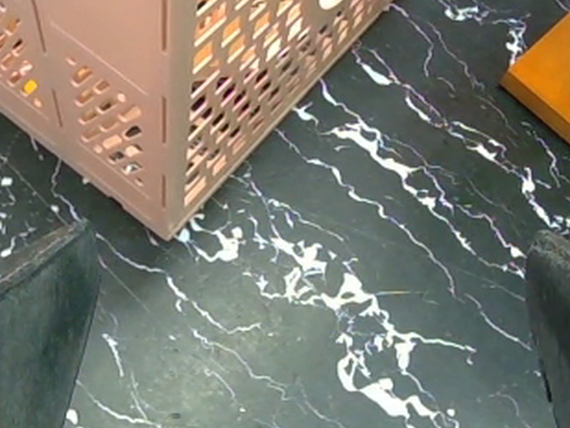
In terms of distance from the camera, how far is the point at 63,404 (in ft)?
0.45

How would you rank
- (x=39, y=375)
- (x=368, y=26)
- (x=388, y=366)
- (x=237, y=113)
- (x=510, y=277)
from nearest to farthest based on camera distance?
(x=39, y=375) → (x=237, y=113) → (x=388, y=366) → (x=510, y=277) → (x=368, y=26)

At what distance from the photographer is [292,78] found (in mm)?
474

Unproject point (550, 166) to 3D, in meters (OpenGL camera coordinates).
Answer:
(0.198, 0.035, -0.529)

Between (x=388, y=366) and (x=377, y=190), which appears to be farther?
(x=377, y=190)

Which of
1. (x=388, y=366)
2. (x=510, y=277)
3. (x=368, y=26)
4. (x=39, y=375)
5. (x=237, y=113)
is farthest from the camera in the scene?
(x=368, y=26)

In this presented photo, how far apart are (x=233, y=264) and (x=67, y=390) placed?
32.3cm

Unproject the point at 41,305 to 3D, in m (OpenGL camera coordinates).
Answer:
(-0.040, -0.015, -0.123)

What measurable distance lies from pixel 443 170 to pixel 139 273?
0.730ft

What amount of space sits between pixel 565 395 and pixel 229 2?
0.23 metres

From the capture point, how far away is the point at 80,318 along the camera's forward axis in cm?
14.3

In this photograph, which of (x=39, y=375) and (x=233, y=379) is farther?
(x=233, y=379)

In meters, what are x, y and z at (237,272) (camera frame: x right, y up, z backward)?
(-0.030, -0.036, -0.460)

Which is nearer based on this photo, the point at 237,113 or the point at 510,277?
the point at 237,113

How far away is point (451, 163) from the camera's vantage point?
20.37 inches

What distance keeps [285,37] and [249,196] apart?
0.390ft

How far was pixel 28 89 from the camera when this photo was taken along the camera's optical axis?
424 millimetres

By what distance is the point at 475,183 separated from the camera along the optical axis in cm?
51.4

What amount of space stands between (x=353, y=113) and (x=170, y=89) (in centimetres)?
23.5

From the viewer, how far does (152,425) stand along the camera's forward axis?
41.6 centimetres

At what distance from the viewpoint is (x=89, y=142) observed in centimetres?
41.9

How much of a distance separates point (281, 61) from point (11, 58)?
0.15 meters

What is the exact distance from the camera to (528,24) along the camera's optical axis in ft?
1.92
